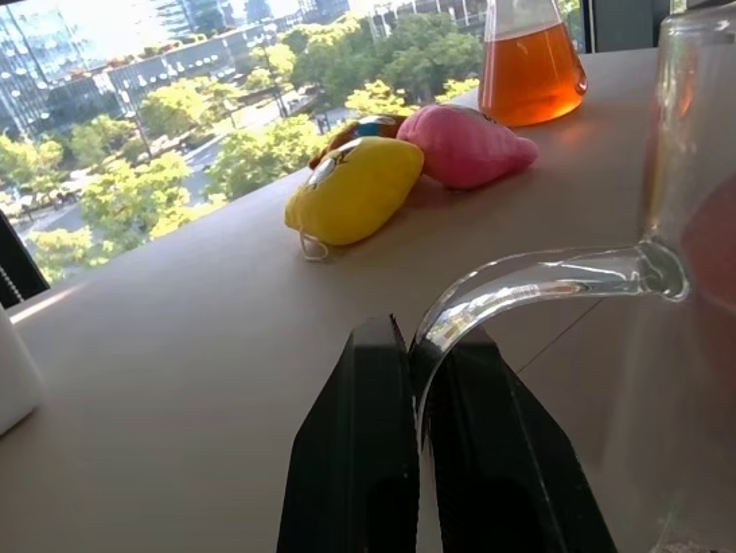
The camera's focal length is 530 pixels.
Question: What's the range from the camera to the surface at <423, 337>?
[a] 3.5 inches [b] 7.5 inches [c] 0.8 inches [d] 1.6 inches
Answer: [a]

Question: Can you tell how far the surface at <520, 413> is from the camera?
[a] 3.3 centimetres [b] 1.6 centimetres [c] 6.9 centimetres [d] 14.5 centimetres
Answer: [c]

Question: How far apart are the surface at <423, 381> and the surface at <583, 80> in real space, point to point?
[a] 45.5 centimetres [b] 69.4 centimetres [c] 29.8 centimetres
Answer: [a]

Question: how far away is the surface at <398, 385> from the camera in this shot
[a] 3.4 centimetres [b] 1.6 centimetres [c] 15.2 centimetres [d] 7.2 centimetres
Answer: [d]

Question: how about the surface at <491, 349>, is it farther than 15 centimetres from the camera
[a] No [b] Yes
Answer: [a]

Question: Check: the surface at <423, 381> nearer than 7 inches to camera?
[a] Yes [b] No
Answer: [a]

